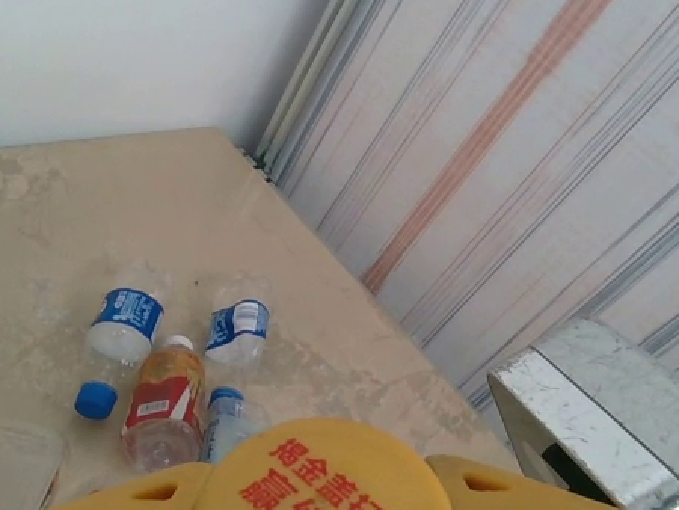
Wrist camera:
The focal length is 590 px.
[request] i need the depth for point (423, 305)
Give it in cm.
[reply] 82
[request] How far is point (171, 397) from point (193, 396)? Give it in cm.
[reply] 2
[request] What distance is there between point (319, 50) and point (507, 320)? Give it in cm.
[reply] 44
